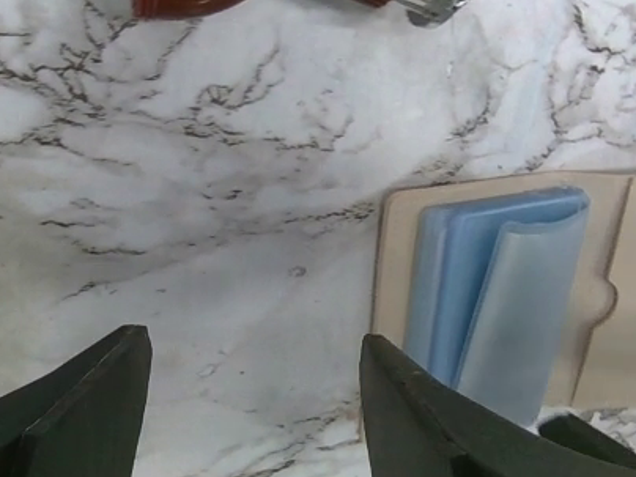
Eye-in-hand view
Can you tell if the spot at (397, 216) is more than 400 mm away from the camera? Write 1 for yes and 0 for no.
0
Guess how far the spot at (520, 354) is from the lens. (Unit: millimeters) Roughly is fine.
237 mm
Estimate the camera's range to the spot at (342, 351). (Unit: millimeters) Roughly is fine.
222 mm
The spot at (520, 354) from the spot at (377, 142), distance? (Unit: millimeters) Roughly is fine.
102 mm
Give me the range from the camera to the spot at (542, 41). (Unit: millimeters) Roughly is fine.
214 mm
Distance of the spot at (377, 142) from camera < 100 mm? Write 1 for yes and 0 for no.
0
Please tell me the depth of the spot at (550, 350) as seen from the camera. (Unit: millimeters) Roughly is fine.
243 mm
